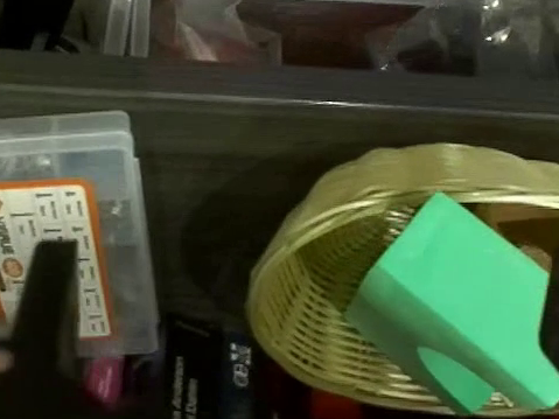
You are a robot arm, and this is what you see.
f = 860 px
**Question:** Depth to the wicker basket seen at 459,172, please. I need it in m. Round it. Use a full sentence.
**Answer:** From the lens, the wicker basket seen at 459,172 is about 0.37 m away.

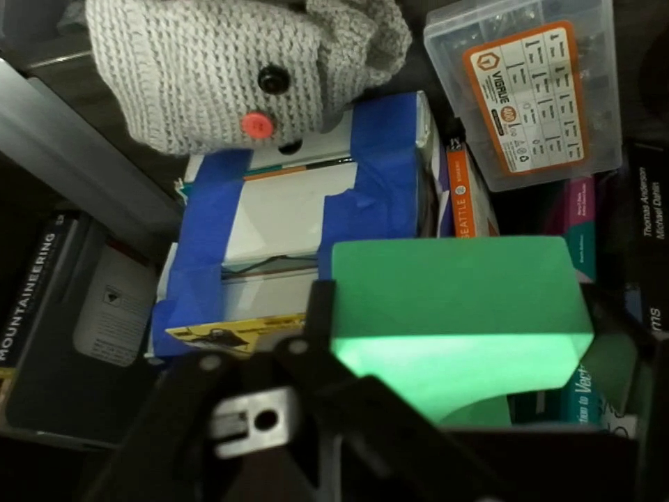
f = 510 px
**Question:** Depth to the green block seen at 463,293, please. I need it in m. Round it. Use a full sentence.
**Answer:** From the lens, the green block seen at 463,293 is about 0.14 m away.

